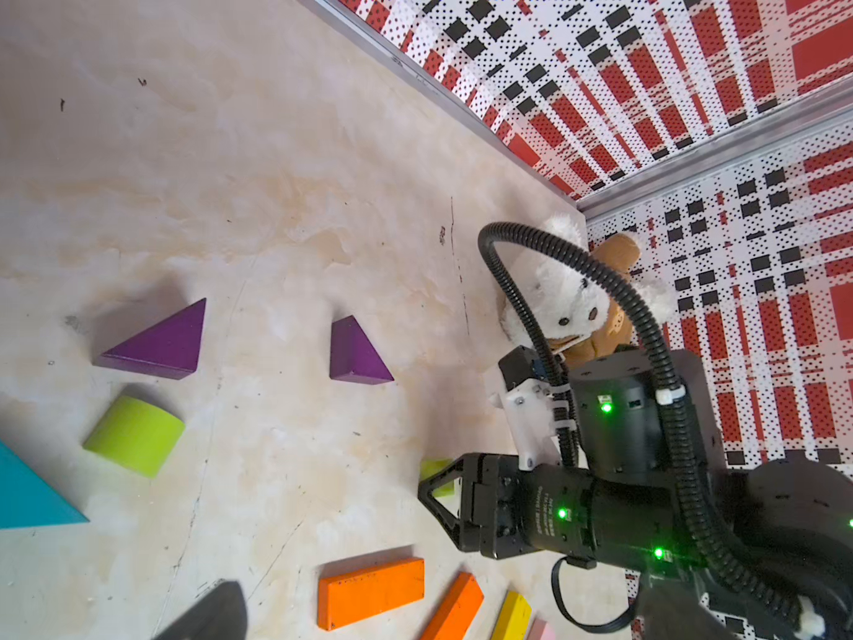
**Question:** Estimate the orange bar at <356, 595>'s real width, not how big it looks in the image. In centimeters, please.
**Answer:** Approx. 3.2 cm

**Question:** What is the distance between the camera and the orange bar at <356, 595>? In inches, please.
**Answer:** Approx. 11.7 in

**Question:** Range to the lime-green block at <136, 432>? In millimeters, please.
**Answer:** Approx. 217 mm

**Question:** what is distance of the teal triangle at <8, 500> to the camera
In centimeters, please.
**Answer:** Approx. 17.1 cm

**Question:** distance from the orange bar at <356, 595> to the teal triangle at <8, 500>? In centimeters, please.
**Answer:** Approx. 19.9 cm

